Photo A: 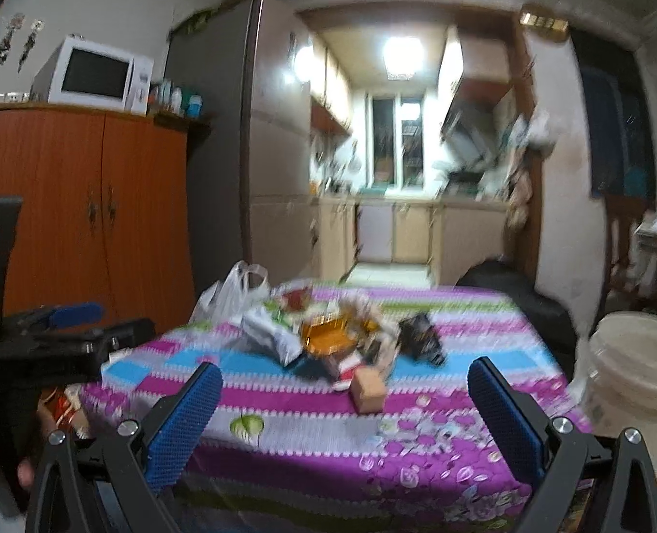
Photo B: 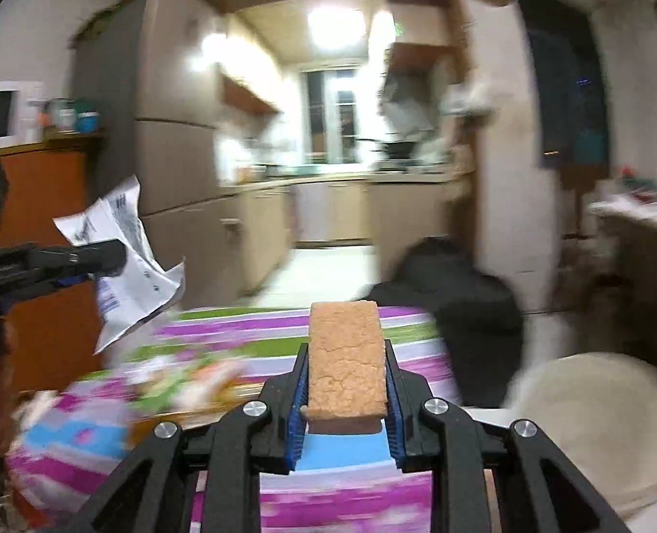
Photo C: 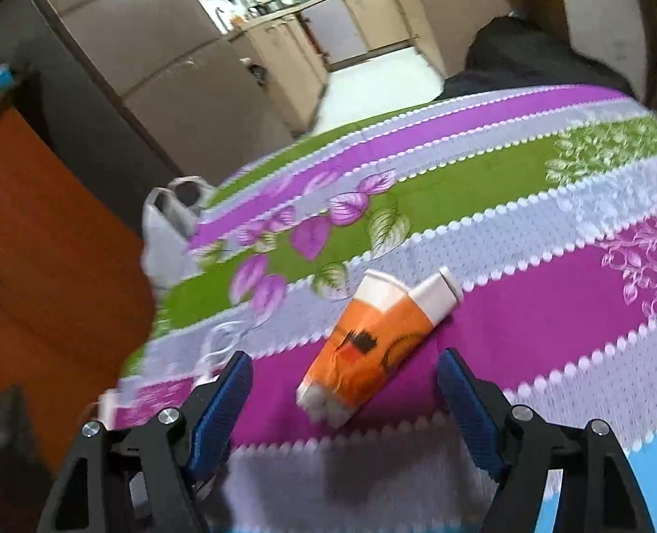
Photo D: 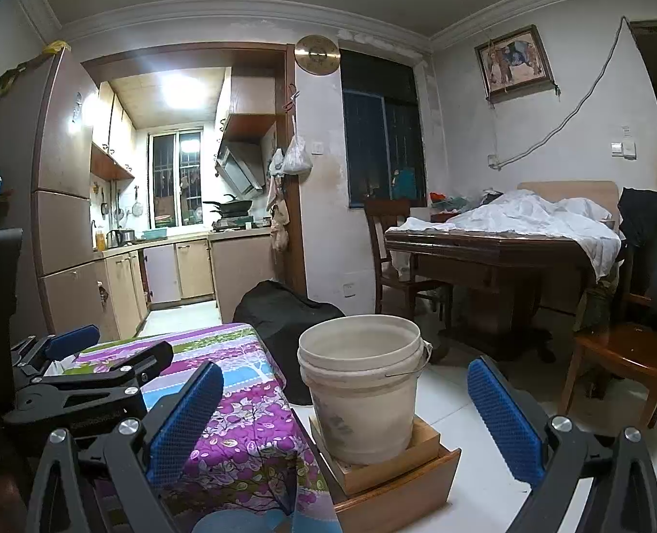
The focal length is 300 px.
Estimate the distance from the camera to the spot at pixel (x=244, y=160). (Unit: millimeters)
2490 mm
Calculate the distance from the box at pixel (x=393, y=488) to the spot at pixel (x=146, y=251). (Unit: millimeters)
3381 mm
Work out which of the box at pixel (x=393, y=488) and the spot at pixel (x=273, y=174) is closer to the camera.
the box at pixel (x=393, y=488)
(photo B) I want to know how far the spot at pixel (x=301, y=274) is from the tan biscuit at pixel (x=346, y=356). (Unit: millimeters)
2423 mm
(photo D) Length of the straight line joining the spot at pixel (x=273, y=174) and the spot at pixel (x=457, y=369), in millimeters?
1599 mm
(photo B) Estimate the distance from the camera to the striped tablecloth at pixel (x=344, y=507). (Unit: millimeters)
217 mm
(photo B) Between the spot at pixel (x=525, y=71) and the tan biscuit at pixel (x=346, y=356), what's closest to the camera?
the tan biscuit at pixel (x=346, y=356)
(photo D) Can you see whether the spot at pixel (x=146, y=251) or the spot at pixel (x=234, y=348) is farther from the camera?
the spot at pixel (x=146, y=251)
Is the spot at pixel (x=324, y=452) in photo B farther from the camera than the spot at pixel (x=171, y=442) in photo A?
yes
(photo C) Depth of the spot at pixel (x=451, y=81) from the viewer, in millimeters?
945 mm
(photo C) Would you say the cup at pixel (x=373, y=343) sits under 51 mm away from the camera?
no
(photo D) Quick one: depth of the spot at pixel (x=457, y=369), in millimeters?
1370 mm
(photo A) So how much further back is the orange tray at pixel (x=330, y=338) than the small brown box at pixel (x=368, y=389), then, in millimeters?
77 mm
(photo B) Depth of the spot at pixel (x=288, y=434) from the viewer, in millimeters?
70 mm
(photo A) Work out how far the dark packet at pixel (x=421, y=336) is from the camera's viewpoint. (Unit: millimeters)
392 mm
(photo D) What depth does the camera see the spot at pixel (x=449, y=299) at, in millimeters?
1825 mm
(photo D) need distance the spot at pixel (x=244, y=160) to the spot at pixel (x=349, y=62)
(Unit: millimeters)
1248 mm
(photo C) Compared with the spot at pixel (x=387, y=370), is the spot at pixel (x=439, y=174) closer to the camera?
no
